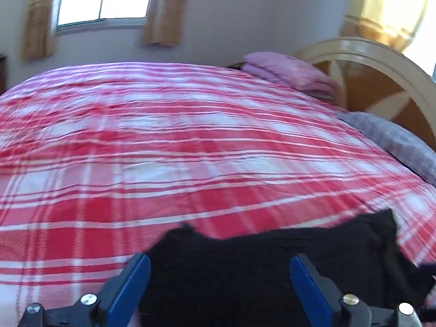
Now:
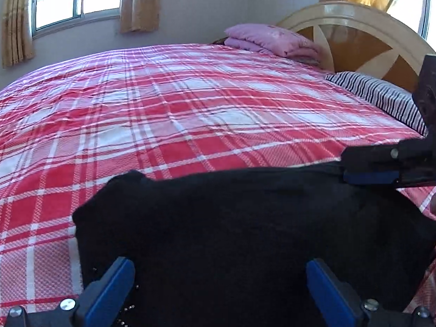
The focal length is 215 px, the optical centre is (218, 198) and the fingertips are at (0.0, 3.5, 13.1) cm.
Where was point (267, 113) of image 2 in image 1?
[290, 161]
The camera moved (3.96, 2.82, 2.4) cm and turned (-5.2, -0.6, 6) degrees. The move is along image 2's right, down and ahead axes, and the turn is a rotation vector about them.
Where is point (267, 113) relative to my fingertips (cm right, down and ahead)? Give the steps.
Match in image 1: (290, 161)
Lens distortion: small
With the camera's turn undone = (290, 161) rotated by (5.2, 0.6, -6) degrees = (289, 133)
Disparity in x = 289 − 267 = 22 px
Pixels from centre = 289 − 218 = 71 px
Depth = (focal length × move right − pixels from centre × move ahead) ÷ disparity = (215 × 3.96 − 71 × 2.4) ÷ 22 = (851.4 − 170.4) ÷ 22 = 681 ÷ 22 = 31.0 cm
Right of the camera ≈ 7.6 cm
Down from the camera ≈ -13.2 cm
From the fingertips = (right, down, depth) − fingertips = (7.6, -13.2, 31.0) − (0.0, 3.5, 13.1) = (7.6, -16.7, 17.9) cm
Between the fingers? no
